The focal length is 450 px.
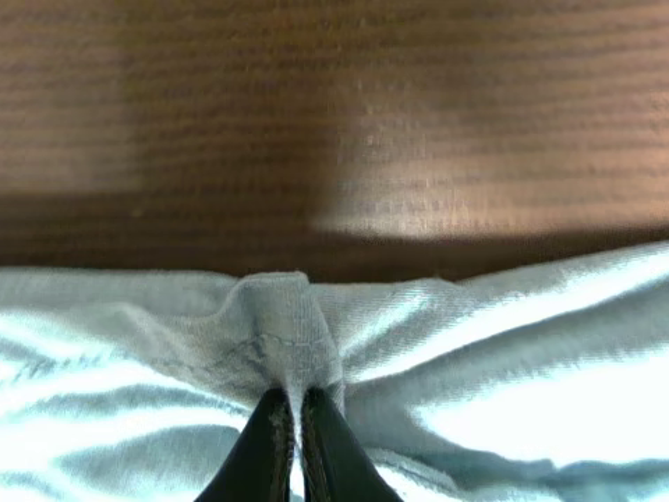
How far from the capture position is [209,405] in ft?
0.314

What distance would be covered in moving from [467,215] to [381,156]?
2.3 cm

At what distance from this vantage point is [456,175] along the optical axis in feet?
0.313

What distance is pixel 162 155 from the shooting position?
0.089 metres

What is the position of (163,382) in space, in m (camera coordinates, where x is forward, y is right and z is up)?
(0.094, -0.037, -0.028)

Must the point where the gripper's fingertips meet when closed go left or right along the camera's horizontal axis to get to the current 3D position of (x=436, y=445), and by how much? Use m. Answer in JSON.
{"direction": "right", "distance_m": 0.033}

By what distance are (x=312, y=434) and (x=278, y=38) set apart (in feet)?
0.225

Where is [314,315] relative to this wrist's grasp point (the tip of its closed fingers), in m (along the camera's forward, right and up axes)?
(0.000, 0.005, 0.020)

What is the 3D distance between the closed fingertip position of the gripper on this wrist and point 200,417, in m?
0.021

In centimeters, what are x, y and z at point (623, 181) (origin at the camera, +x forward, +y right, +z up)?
(9.9, 6.0, 1.4)

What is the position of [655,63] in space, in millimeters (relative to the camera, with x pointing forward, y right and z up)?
(89, 59, 35)

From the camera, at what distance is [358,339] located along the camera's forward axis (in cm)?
9.7

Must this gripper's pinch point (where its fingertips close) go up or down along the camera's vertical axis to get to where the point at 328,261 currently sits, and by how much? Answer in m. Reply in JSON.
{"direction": "up", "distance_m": 0.031}

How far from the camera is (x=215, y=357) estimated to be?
0.092 metres

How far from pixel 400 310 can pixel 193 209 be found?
0.160ft

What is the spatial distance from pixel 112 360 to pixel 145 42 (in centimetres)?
6.3

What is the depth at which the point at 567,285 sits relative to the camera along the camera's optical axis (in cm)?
10.0

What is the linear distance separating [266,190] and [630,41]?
0.073m

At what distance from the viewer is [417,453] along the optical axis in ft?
0.354

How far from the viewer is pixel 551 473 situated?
115mm

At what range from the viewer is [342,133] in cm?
9.0
